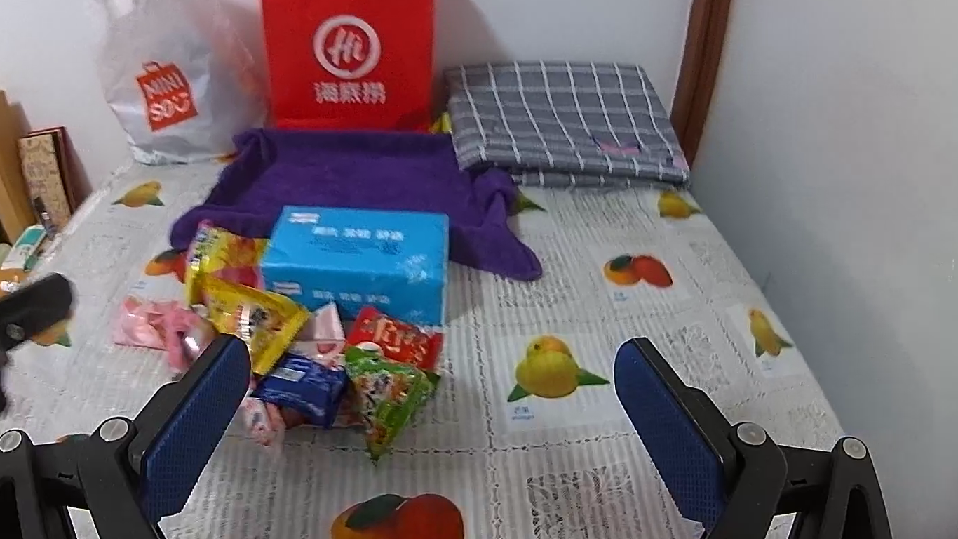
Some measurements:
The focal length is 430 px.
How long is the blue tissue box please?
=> Probably 15.3 cm.
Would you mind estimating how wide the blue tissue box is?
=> Something like 9.6 cm.
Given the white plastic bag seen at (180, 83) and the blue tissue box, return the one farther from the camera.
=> That would be the white plastic bag.
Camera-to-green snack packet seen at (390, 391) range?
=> 24.7 cm or so.
